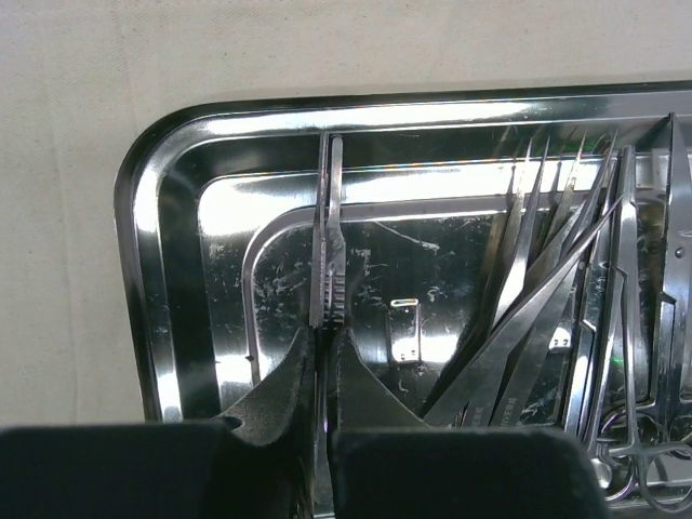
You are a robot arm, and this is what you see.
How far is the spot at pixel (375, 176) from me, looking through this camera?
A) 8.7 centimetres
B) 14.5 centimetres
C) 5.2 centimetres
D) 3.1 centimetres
B)
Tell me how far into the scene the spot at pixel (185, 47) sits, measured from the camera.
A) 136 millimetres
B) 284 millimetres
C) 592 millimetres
A)
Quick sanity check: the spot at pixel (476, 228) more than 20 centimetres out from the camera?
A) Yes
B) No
B)
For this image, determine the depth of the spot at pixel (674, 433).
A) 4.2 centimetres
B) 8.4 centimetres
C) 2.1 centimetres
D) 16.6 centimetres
D)
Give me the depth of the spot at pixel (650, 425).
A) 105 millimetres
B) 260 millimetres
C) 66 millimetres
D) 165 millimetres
D)
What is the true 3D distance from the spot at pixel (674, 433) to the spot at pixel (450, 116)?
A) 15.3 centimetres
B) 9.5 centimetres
A)
